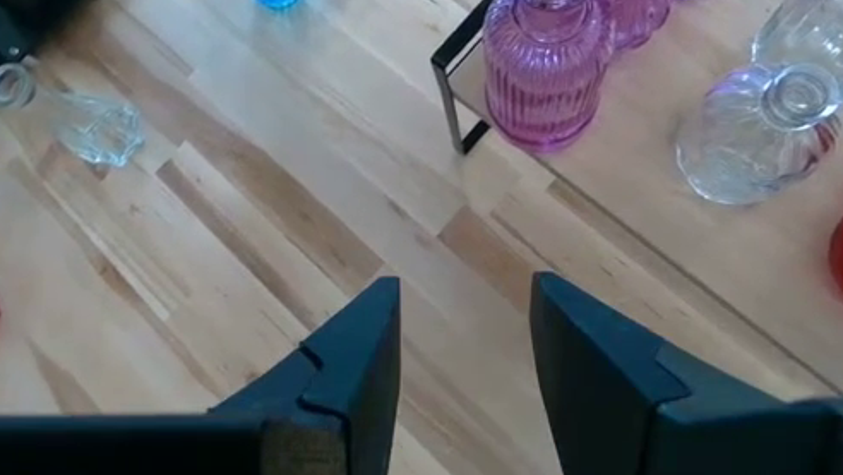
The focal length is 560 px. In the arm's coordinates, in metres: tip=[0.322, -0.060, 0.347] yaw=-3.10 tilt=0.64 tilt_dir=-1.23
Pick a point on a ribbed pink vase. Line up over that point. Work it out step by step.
Ribbed pink vase: at (544, 48)
Going straight down, the gripper lands at: (522, 331)
Offset right in the image: about 0.022 m
Offset up in the image: about 0.110 m
Image right, in the arm's axes = (cos(yaw), sin(yaw)) = (cos(-3.10), sin(-3.10)) = (-0.999, -0.042)
Image up, in the arm's axes = (-sin(yaw), cos(yaw)) = (0.042, -0.999)
Move = offset right * image right + offset up * image up = 0.022 * (-0.999, -0.042) + 0.110 * (0.042, -0.999) = (-0.017, -0.111) m
Target = tip + move = (0.322, -0.060) + (-0.017, -0.111) = (0.305, -0.171) m
Distance to move = sqrt((-0.017)^2 + (-0.111)^2) = 0.112 m
Lined up before the move (within 0.02 m)? 0.112 >= 0.02, so no
